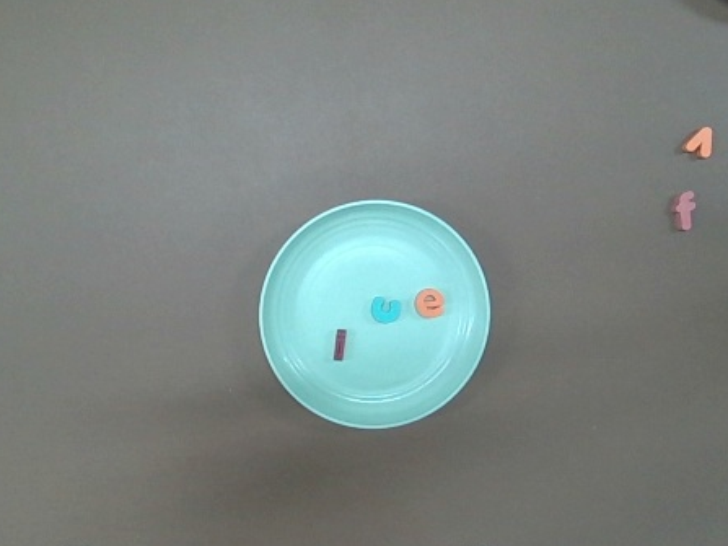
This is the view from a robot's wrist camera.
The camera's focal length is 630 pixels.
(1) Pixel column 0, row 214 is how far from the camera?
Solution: about 53.6 cm
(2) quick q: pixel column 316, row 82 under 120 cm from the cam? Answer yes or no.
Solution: yes
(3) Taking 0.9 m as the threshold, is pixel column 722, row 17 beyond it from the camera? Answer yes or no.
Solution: no
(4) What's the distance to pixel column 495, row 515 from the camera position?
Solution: about 58.7 cm
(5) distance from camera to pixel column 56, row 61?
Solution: about 53.1 cm
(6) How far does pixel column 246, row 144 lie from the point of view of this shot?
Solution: about 54.8 cm
